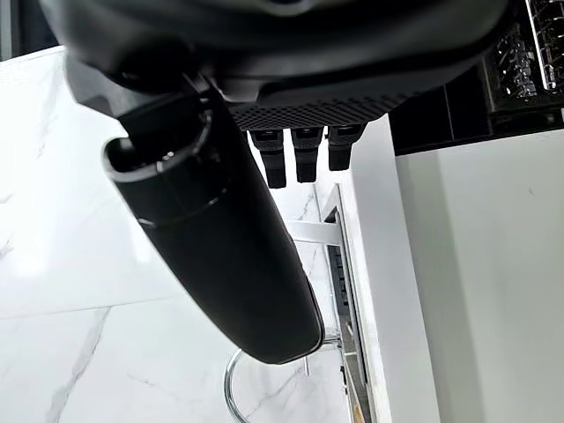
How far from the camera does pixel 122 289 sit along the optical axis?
0.555 m

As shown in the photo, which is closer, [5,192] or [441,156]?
[441,156]

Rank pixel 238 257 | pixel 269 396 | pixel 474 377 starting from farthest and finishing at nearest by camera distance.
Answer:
pixel 269 396
pixel 474 377
pixel 238 257

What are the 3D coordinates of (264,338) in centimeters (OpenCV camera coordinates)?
(-0.5, 3.6, 8.0)

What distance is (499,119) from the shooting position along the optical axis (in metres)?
0.298

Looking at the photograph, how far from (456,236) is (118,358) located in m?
0.630

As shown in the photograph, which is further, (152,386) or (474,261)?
(152,386)

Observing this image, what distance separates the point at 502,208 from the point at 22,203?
869mm

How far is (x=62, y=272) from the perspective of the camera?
22.35 inches

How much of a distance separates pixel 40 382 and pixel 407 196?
30.48 inches

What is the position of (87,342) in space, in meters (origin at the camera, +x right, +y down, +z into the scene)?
(-0.397, 0.253, 0.543)

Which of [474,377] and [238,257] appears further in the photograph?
[474,377]

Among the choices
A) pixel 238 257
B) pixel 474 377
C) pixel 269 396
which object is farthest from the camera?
pixel 269 396

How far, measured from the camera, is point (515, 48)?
30.5cm

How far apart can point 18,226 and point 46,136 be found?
0.695ft

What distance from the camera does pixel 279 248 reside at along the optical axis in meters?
0.069

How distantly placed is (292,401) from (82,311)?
46.8 centimetres

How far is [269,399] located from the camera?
0.521 m

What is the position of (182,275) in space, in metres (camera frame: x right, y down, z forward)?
(-0.024, 0.014, 0.065)

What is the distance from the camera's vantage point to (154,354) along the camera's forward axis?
21.11 inches

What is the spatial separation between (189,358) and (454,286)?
0.494 m

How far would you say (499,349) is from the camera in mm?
258

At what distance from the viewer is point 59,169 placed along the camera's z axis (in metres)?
0.592
